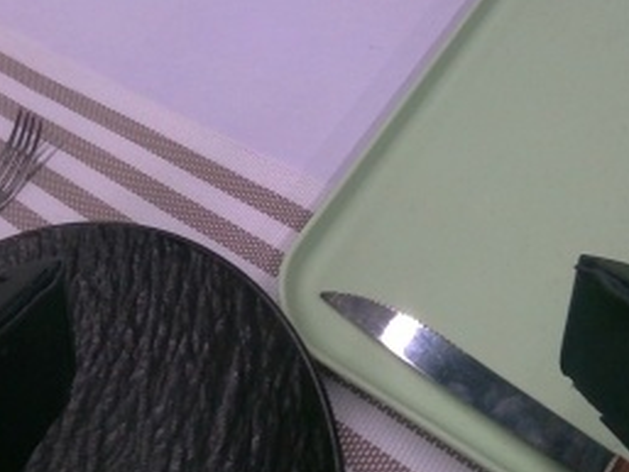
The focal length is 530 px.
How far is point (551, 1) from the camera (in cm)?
26.4
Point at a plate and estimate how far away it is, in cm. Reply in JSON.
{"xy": [187, 451], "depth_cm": 18.2}
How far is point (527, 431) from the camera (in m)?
0.173
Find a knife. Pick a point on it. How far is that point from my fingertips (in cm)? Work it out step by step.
Where the fingertips would meet: pixel (307, 282), depth ~ 11.4 cm
Knife: pixel (419, 346), depth ~ 19.2 cm
Forward = object depth - fingertip depth = 19.2 - 11.4 = 7.8 cm
Right of the fingertips ~ 4.7 cm
Down from the fingertips ~ 2.8 cm
Total distance = sqrt(forward**2 + right**2 + down**2) = sqrt(7.8**2 + 4.7**2 + 2.8**2) = 9.5 cm
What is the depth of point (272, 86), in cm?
27.1
